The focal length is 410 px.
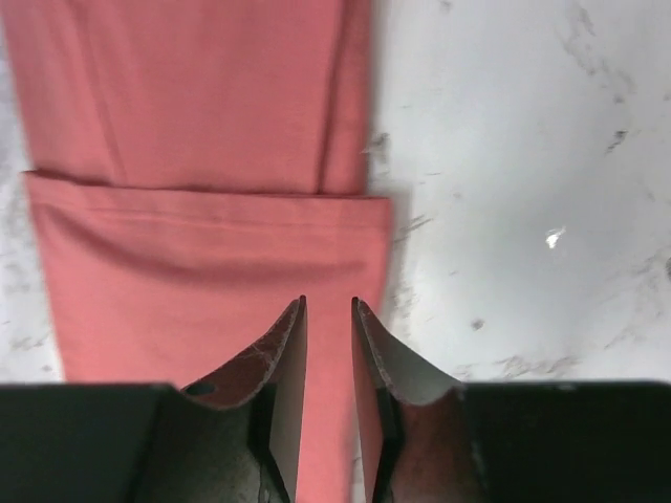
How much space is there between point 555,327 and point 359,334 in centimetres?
11.7

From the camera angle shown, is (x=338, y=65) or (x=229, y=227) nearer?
(x=338, y=65)

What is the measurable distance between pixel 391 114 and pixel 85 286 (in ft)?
0.77

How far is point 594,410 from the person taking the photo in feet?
0.11

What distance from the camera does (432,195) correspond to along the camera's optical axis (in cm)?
18.9

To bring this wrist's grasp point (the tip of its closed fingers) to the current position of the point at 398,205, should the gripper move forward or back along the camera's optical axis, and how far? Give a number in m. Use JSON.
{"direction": "forward", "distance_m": 0.048}

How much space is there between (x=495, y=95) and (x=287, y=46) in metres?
0.10

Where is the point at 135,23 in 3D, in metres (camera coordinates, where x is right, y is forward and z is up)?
(-0.112, 0.229, 0.129)

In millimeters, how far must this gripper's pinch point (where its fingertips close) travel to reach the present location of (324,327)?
72

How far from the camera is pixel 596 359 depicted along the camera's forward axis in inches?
7.08

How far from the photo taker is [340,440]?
0.23 metres

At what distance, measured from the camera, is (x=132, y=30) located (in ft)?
0.76

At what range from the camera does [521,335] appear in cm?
19.0

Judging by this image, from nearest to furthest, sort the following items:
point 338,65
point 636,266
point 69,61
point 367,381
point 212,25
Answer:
point 367,381, point 636,266, point 338,65, point 212,25, point 69,61

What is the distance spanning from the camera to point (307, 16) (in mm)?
189

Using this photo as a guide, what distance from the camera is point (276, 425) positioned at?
6.6cm

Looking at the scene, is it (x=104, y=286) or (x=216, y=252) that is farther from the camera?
(x=104, y=286)

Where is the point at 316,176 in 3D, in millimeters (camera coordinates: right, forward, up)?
(-9, 203, 38)

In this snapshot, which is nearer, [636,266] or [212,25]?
[636,266]

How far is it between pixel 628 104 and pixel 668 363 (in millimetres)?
107

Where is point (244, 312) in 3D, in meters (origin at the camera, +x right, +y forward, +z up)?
(-0.049, 0.227, -0.033)

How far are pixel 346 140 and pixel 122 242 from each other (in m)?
0.16

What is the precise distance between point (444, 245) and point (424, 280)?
0.02 metres

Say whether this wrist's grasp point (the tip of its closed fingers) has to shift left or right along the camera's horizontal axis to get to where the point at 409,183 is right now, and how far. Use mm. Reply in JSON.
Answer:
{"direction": "right", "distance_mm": 37}

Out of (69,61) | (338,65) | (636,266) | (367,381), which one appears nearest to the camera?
(367,381)

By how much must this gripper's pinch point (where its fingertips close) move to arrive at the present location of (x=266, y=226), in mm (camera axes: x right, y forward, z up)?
(-33, 66, 34)

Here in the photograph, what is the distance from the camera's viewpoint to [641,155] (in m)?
0.15
